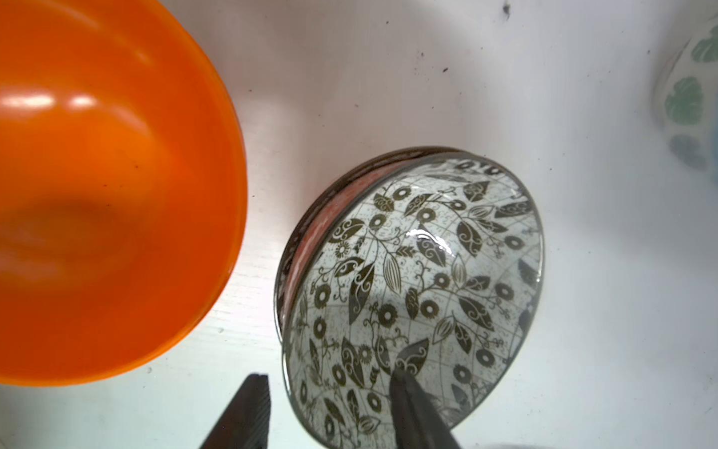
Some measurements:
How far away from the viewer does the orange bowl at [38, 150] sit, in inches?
Around 4.5 inches.
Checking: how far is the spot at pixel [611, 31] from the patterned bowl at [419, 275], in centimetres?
Looks like 16.7 centimetres.
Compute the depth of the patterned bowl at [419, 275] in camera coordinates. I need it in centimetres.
The camera is 18.0 centimetres from the patterned bowl at [419, 275].
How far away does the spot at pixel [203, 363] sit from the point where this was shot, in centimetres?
Estimated at 19.8 centimetres.
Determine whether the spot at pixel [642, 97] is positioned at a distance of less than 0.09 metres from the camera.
No.
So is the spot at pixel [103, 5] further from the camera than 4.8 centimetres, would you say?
Yes.
